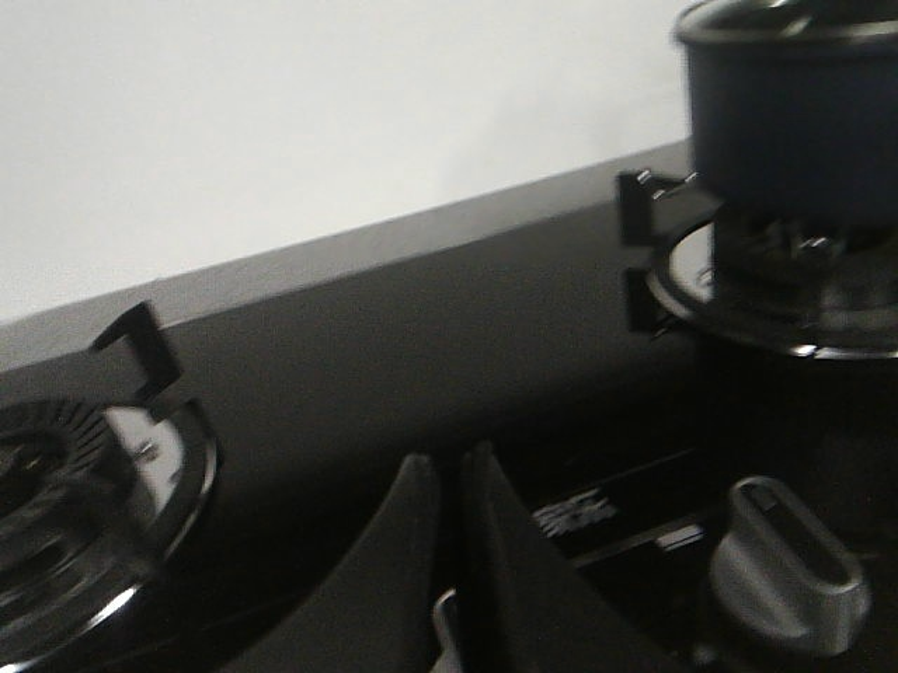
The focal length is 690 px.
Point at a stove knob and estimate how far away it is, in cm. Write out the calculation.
Pixel: (786, 568)
Endpoints: (731, 624), (829, 531)
Size in pixels = √((829 − 731)² + (624 − 531)²) = 135 px
True size ≈ 4.2 cm
Distance = focal length × true size / size in pixels = 690 × 4.2 / 135 = 21.5 cm
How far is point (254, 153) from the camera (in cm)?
52.3
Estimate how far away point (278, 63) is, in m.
0.501
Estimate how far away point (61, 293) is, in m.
0.523
